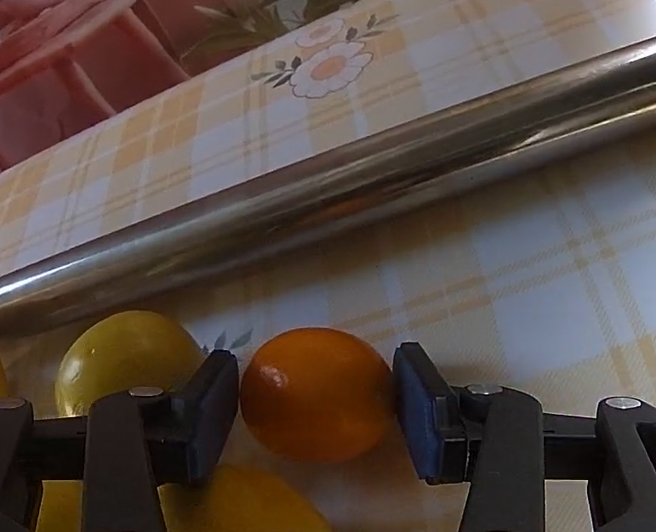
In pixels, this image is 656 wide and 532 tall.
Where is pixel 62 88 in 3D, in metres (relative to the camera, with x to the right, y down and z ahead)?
(-0.295, -0.194, 0.647)

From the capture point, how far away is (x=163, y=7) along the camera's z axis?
1.923 ft

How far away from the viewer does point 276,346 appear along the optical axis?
137 millimetres

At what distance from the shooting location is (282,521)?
0.117 m

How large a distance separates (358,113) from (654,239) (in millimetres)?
128

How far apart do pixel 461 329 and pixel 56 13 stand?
57.6 centimetres

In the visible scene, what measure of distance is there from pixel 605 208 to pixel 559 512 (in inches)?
3.59

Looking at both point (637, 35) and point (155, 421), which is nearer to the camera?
point (155, 421)

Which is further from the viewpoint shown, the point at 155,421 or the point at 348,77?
the point at 348,77

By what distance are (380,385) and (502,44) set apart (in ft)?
0.537

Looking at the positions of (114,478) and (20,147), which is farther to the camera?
(20,147)

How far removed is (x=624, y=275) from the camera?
0.162 metres

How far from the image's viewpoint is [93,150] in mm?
326

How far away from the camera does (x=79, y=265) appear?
0.722 feet

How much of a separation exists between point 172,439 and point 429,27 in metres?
0.224

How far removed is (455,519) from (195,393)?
7.7cm

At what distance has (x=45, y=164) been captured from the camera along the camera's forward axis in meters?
0.345

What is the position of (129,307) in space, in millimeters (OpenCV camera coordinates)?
(-74, 16, 230)

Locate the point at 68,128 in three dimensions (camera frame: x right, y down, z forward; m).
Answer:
(-0.304, -0.157, 0.692)

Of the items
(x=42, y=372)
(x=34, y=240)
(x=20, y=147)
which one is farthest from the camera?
(x=20, y=147)

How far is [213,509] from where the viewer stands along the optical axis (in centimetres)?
11.1

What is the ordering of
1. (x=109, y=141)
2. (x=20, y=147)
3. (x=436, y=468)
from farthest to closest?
(x=20, y=147), (x=109, y=141), (x=436, y=468)

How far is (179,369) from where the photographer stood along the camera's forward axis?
0.556ft
